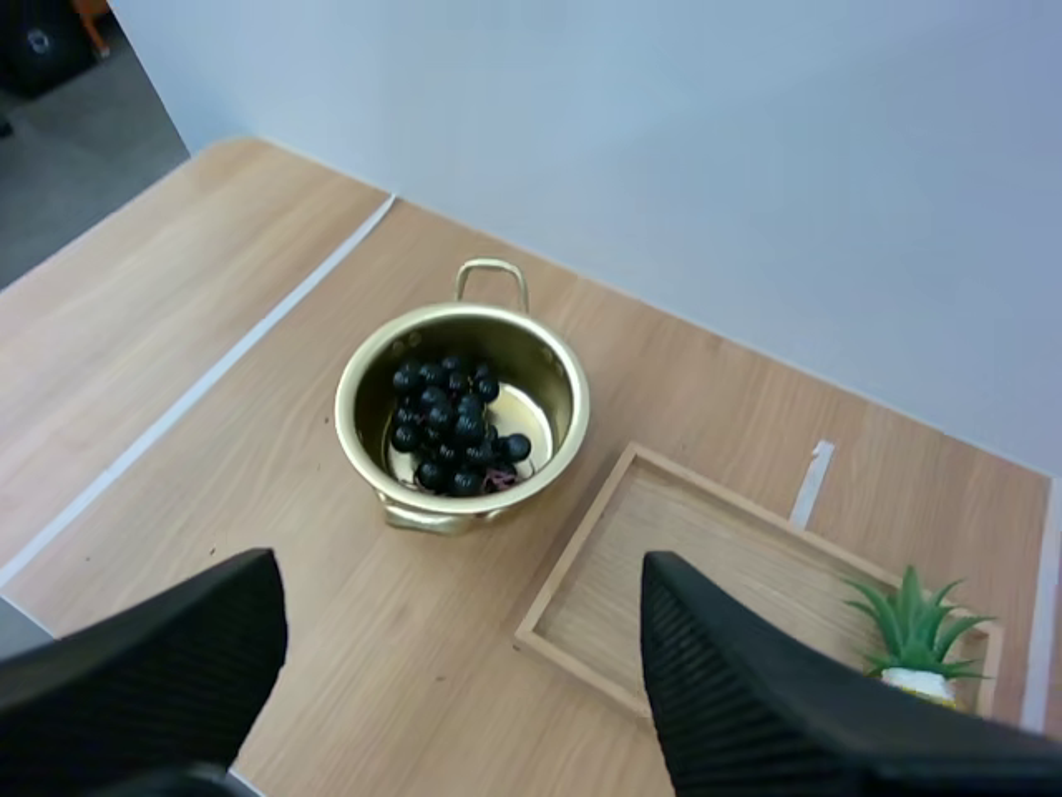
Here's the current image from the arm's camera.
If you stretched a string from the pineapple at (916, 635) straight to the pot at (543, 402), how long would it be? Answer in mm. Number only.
253

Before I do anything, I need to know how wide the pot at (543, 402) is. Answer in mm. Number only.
150

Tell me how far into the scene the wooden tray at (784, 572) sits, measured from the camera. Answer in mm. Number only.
409

